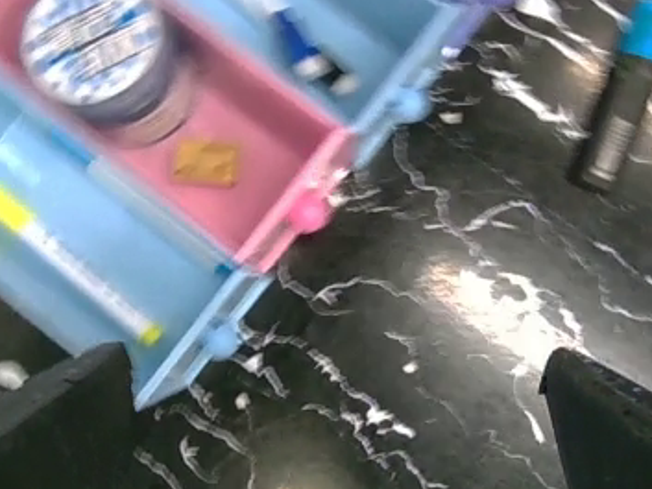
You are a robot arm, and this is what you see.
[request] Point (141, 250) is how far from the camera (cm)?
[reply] 38.5cm
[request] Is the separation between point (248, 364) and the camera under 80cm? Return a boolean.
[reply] True
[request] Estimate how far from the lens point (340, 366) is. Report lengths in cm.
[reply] 37.9cm
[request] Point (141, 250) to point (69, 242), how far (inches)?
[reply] 1.5in
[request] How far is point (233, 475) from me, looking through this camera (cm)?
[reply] 37.4cm
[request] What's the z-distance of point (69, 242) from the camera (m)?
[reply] 0.387m
